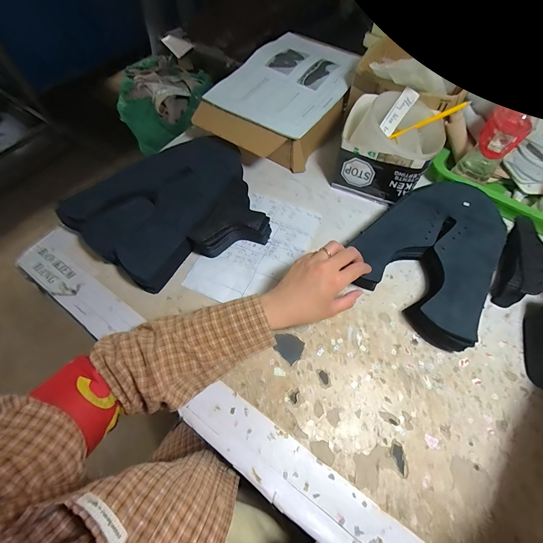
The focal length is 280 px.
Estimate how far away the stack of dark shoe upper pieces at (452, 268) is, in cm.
42.0
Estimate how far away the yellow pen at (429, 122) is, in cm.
45.4
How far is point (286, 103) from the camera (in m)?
0.52
